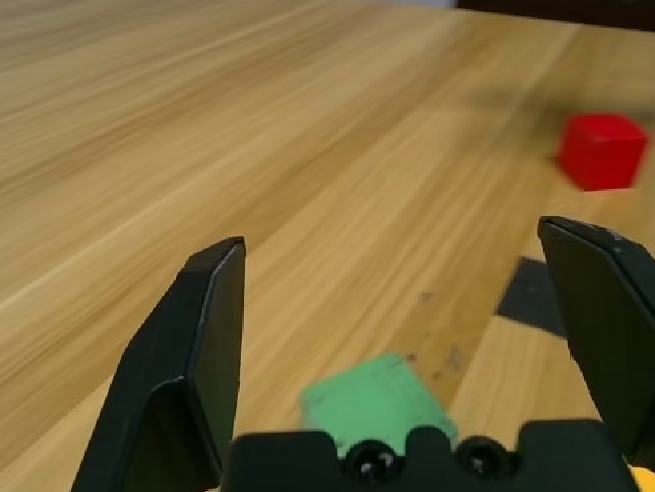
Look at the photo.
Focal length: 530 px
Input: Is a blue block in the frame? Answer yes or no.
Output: no
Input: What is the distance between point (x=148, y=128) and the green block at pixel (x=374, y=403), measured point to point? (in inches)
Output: 11.9 inches
